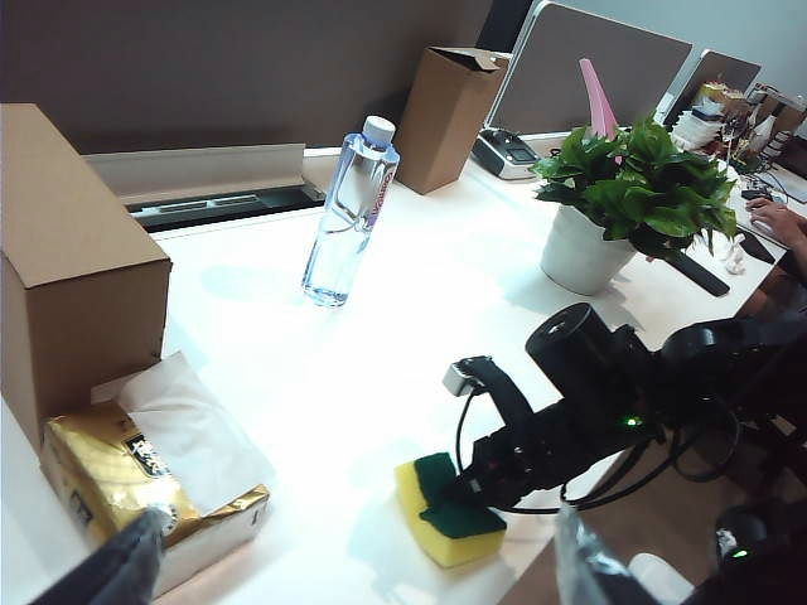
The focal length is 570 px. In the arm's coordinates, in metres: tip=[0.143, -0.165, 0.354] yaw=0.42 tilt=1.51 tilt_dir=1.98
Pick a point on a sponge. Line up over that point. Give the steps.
Sponge: pixel (450, 517)
Spot straight below the gripper: below the picture
Gap right in the picture ≈ 0.127 m
Gap up in the picture ≈ 0.258 m
Picture right, in the arm's axes = (cos(yaw), sin(yaw)) = (cos(0.42), sin(0.42)) = (0.913, 0.408)
Picture up, in the arm's axes = (-sin(yaw), cos(yaw)) = (-0.408, 0.913)
Move = gap right × picture right + gap up × picture up = 0.127 × (0.913, 0.408) + 0.258 × (-0.408, 0.913) = (0.011, 0.287) m
New position = tip + move = (0.143, -0.165) + (0.011, 0.287) = (0.154, 0.122) m
Length of the move = √(0.011² + 0.287²) = 0.287 m
Lined up to begin with (within 0.02 m)? 0.287 ≥ 0.02, so no
